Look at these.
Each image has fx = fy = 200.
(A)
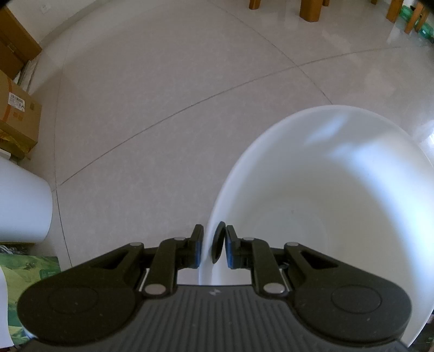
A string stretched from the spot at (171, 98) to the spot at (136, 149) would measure 15 cm.
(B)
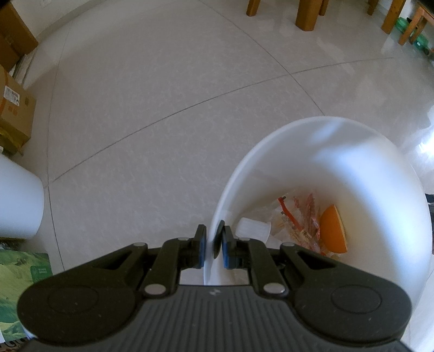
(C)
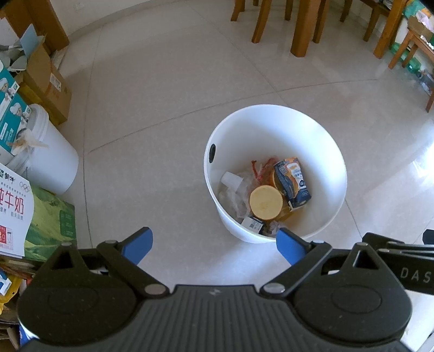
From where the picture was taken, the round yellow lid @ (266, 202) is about 39 cm away.
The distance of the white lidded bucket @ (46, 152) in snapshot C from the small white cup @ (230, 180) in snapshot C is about 51 cm.
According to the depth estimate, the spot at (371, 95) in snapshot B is 44 cm from the camera.
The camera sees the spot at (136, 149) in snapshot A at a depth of 42 cm.
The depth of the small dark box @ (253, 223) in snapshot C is 38 cm.
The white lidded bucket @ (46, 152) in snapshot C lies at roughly 41 cm from the camera.
